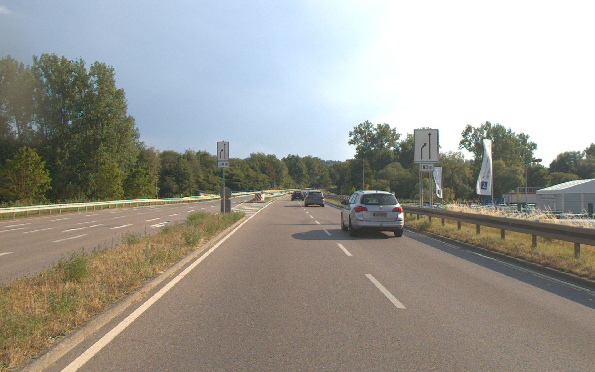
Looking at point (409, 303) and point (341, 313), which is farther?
point (409, 303)

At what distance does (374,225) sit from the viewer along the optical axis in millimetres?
17793

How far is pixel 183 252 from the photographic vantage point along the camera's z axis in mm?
12487

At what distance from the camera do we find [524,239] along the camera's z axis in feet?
46.8

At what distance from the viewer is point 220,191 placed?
1172 inches

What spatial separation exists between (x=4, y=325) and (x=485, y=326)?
5.12 metres

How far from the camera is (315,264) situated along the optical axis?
38.9 feet

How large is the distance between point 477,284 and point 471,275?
3.81 feet

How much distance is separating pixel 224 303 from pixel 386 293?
7.96 ft

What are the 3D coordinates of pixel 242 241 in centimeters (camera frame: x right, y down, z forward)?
(-162, 156, 1691)

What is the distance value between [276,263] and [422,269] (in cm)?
297

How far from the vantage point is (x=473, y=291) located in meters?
8.86

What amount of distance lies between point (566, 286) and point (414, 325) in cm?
415

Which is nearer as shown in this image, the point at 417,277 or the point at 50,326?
the point at 50,326

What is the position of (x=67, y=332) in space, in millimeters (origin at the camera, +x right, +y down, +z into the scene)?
(-2274, 1379, 5744)

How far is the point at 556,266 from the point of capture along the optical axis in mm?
10897

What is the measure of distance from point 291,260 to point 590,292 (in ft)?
19.7

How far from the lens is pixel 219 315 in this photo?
7008 millimetres

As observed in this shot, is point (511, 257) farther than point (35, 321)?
Yes

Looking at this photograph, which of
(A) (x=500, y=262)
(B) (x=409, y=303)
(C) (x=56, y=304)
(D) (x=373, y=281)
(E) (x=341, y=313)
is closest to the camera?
(C) (x=56, y=304)

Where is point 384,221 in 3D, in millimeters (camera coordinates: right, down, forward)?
(2698, 1038, 17894)

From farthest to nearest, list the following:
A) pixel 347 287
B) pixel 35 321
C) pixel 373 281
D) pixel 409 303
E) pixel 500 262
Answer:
pixel 500 262, pixel 373 281, pixel 347 287, pixel 409 303, pixel 35 321

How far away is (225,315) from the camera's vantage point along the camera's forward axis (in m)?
7.05
